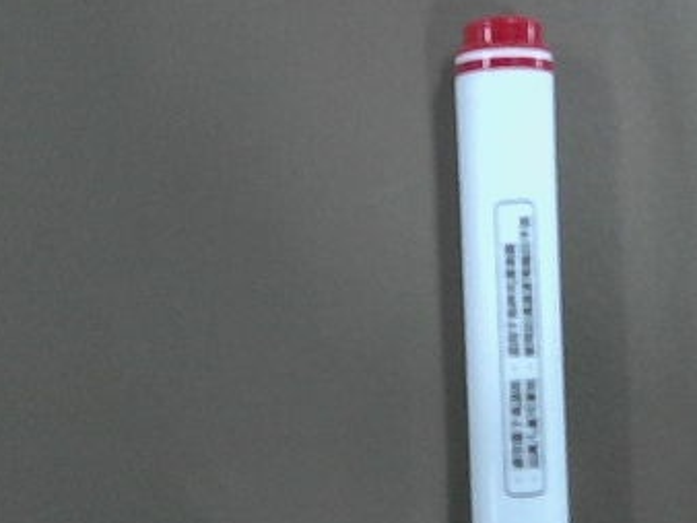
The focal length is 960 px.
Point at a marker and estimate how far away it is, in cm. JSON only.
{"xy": [504, 62], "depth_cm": 15.0}
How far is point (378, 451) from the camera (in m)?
0.158
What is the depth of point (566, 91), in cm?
16.2
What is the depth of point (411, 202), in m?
0.160
